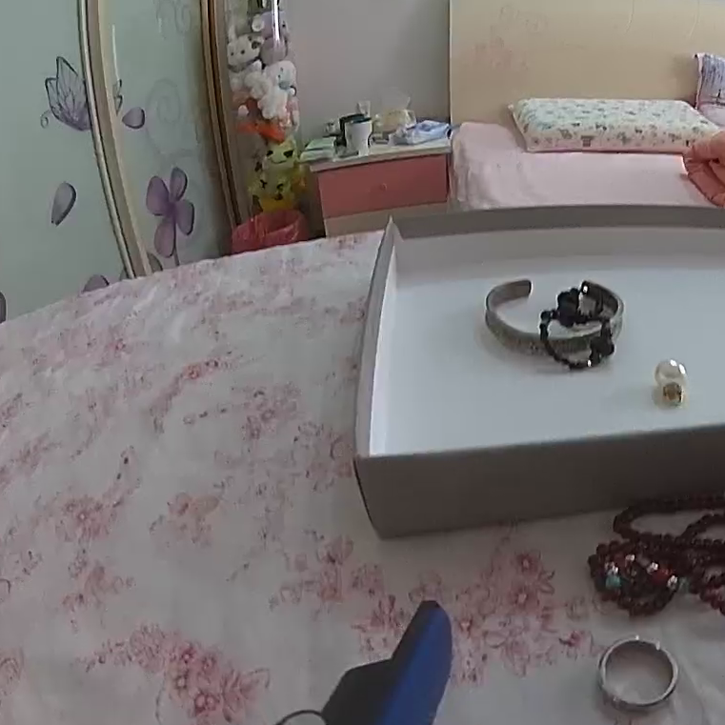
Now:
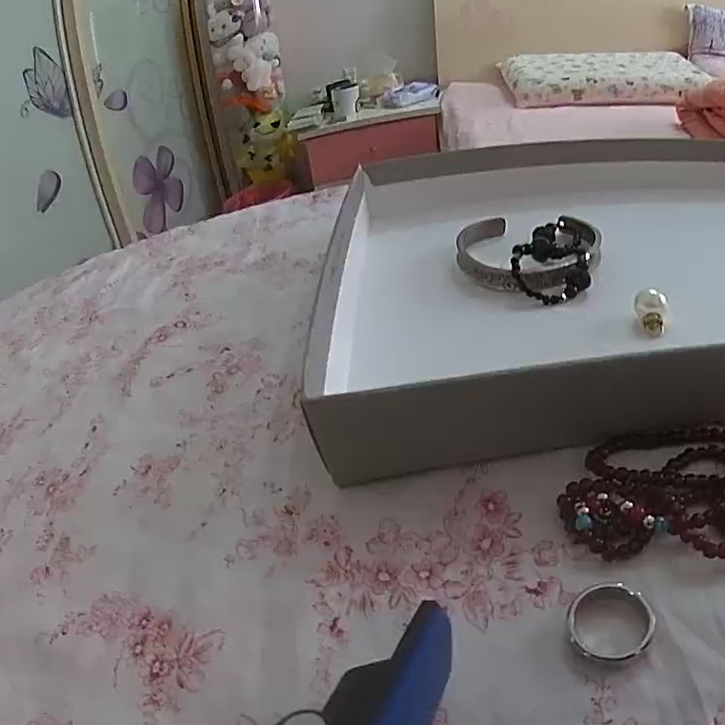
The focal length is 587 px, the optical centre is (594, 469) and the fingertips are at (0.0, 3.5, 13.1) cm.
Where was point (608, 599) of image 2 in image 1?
[634, 651]
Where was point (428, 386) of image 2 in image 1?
[470, 452]
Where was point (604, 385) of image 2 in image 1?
[629, 455]
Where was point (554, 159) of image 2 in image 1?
[576, 222]
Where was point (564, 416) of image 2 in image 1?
[593, 482]
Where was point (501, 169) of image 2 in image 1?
[525, 229]
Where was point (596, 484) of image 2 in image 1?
[624, 546]
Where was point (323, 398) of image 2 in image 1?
[372, 458]
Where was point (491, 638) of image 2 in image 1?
[528, 684]
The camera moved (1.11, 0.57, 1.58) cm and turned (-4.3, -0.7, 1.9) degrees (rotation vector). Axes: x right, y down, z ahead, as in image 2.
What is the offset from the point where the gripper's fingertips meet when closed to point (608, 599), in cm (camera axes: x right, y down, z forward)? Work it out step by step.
Match in image 1: (634, 651)
Lens distortion: small
With the camera's turn undone = (634, 651) rotated by (4.3, 0.7, -1.9) degrees = (646, 602)
Shift in x = 646 − 608 = 38 px
Pixels from centre = 646 − 594 = 52 px
Depth = (focal length × move right − pixels from centre × move ahead) / shift = (587 × 1.11 − 52 × 1.58) / 38 = (651.57 − 82.16) / 38 = 569.41 / 38 = 15.0 cm
Right of the camera = (x − centre x) × depth / focal length = (608 − 594) × 15.0 / 587 = 0.4 cm
Down from the camera = (y − centre y) × depth / focal length = (599 − 469) × 15.0 / 587 = 3.3 cm
Offset = (right, down, depth) − fingertips = (0.4, 3.3, 15.0) − (0.0, 3.5, 13.1) = (0.4, -0.2, 1.9) cm
Between the fingers? no
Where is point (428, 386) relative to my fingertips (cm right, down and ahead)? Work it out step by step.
Match in image 1: (470, 452)
Lens distortion: too large to triangulate
Depth ≈ 14.5 cm
Right of the camera = (x − centre x) × depth / focal length = (428 − 594) × 14.5 / 587 = -4.1 cm
Down from the camera = (y − centre y) × depth / focal length = (386 − 469) × 14.5 / 587 = -2.1 cm
Offset = (right, down, depth) − fingertips = (-4.1, -2.1, 14.5) − (0.0, 3.5, 13.1) = (-4.1, -5.6, 1.4) cm
Between the fingers? no
